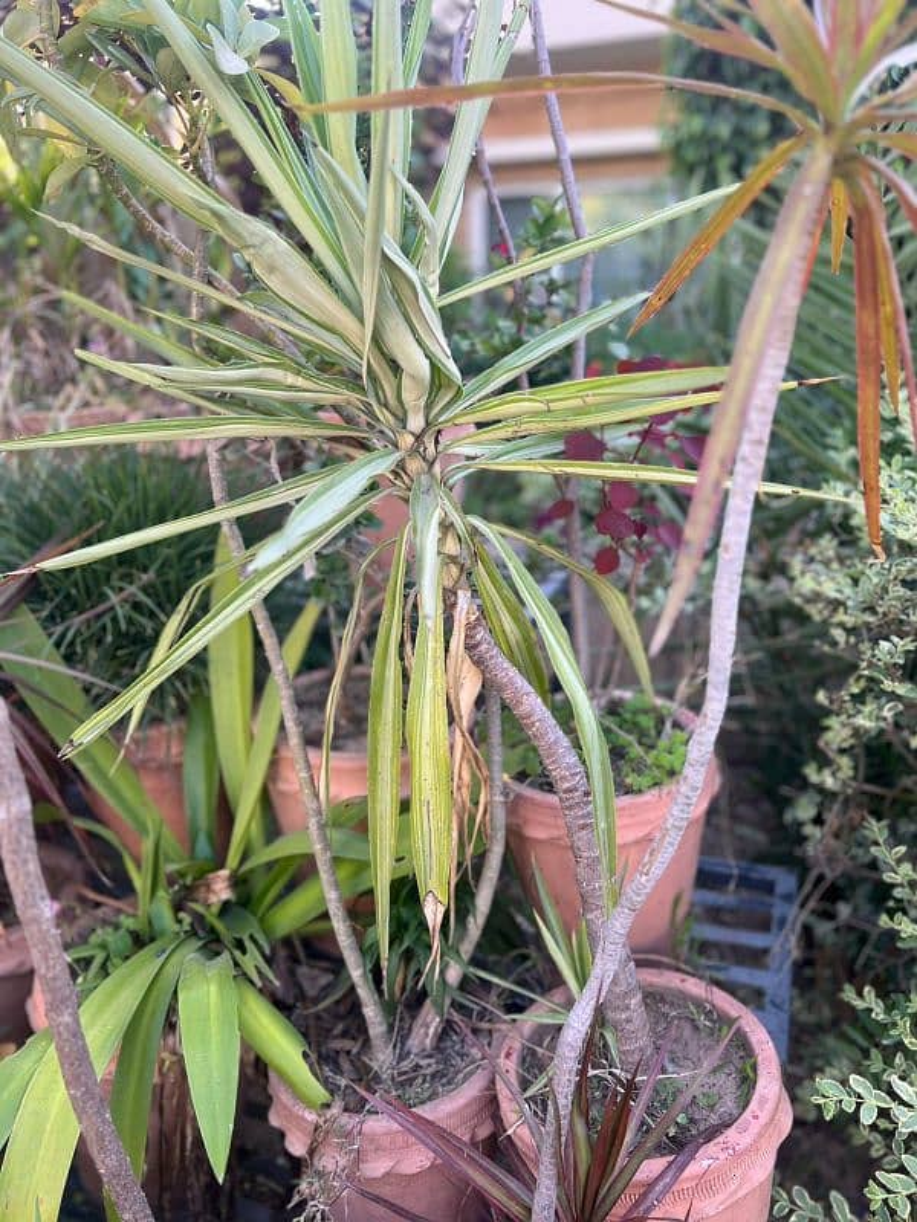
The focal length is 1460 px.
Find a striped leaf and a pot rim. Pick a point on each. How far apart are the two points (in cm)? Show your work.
Striped leaf: at (428, 721), depth ≈ 148.1 cm
Pot rim: at (723, 1141), depth ≈ 151.7 cm
Difference across the image ≈ 53.4 cm
Depth difference = 151.7 - 148.1 = 3.6 cm
Distance = √(difference across the image² + depth difference²) = √(53.4² + 3.6²) = 53.5 cm
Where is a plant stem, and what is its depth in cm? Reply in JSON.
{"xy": [307, 796], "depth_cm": 166.0}
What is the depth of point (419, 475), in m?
1.540
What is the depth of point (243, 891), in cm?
197.3
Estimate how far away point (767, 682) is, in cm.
245.4
